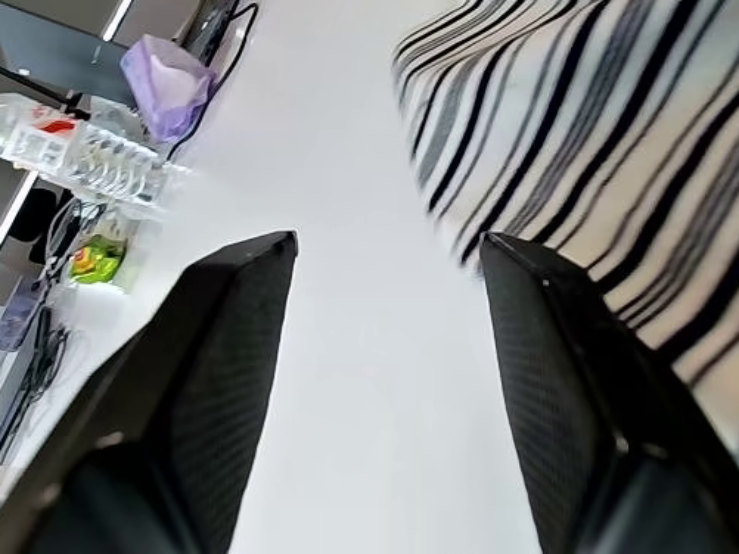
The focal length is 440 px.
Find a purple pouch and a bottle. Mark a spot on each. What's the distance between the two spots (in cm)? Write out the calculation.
Purple pouch: pixel (170, 83), depth ≈ 54.0 cm
Bottle: pixel (81, 156), depth ≈ 49.5 cm
Offset across the image ≈ 12.2 cm
Depth offset = 54.0 - 49.5 = 4.5 cm
Total distance = √(offset across the image² + depth offset²) = √(12.2² + 4.5²) = 13.0 cm
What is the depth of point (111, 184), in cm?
52.0
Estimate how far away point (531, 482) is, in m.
0.073
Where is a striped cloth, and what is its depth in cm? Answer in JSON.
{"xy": [639, 97], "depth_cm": 11.8}
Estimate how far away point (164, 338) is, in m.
0.062
